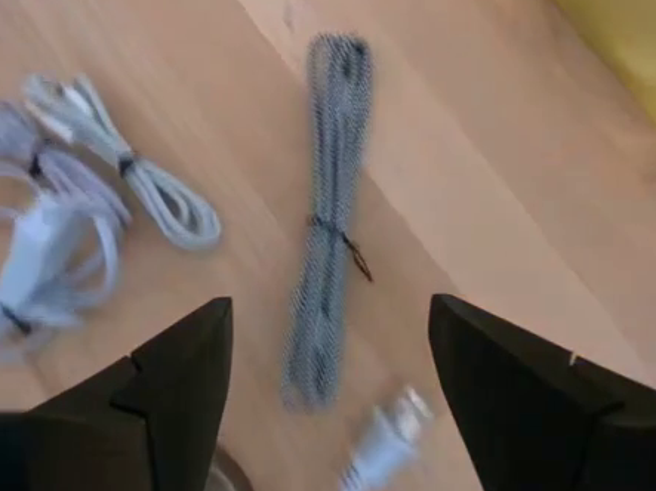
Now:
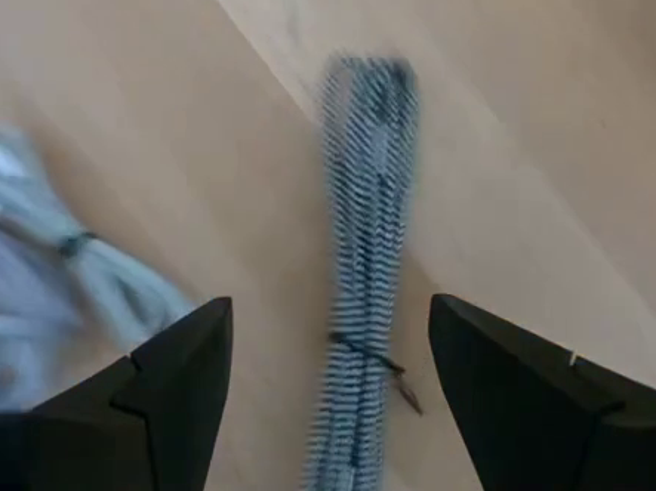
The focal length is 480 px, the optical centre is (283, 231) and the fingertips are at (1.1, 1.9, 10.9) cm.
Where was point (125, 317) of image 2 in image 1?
[164, 216]
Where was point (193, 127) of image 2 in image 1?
[215, 84]
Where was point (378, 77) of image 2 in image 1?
[345, 49]
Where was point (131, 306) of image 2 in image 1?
[169, 208]
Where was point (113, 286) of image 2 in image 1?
[156, 193]
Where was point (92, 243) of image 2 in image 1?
[141, 161]
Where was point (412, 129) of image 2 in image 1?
[368, 87]
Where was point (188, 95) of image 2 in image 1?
[213, 61]
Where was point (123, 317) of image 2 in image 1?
[163, 216]
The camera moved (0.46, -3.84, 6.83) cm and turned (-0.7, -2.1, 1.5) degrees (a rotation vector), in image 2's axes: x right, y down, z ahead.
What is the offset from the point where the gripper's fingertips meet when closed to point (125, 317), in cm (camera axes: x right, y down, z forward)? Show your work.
Match in image 1: (164, 216)
Lens distortion: small
With the camera's turn undone = (164, 216) rotated by (0.7, 2.1, -1.5) degrees = (182, 213)
Parallax in y = 213 - 317 = -104 px
Pixels from centre = 213 - 231 = -18 px
Depth = (focal length * move down - pixels from centre * move ahead) / parallax = (480 * (-3.84) - (-18) * 6.83) / (-104) = (-1843.2 - (-122.94)) / (-104) = -1720.26 / (-104) = 16.5 cm
Right of the camera = (x - centre x) * depth / focal length = (125 - 283) * 16.5 / 480 = -5.4 cm
Down from the camera = (y - centre y) * depth / focal length = (317 - 231) * 16.5 / 480 = 3.0 cm
From the fingertips = (right, down, depth) - fingertips = (-5.4, 3.0, 16.5) - (1.1, 1.9, 10.9) = (-6.5, 1.1, 5.6) cm
Between the fingers? no
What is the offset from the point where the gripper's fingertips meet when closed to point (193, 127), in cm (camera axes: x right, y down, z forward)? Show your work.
Match in image 1: (215, 84)
Lens distortion: small
With the camera's turn undone = (215, 84) rotated by (0.7, 2.1, -1.5) degrees = (229, 80)
Parallax in y = 80 - 127 = -47 px
Pixels from centre = 80 - 231 = -151 px
Depth = (focal length * move down - pixels from centre * move ahead) / parallax = (480 * (-3.84) - (-151) * 6.83) / (-47) = (-1843.2 - (-1031.33)) / (-47) = -811.87 / (-47) = 17.3 cm
Right of the camera = (x - centre x) * depth / focal length = (193 - 283) * 17.3 / 480 = -3.2 cm
Down from the camera = (y - centre y) * depth / focal length = (127 - 231) * 17.3 / 480 = -3.7 cm
From the fingertips = (right, down, depth) - fingertips = (-3.2, -3.7, 17.3) - (1.1, 1.9, 10.9) = (-4.3, -5.6, 6.4) cm
Between the fingers? no
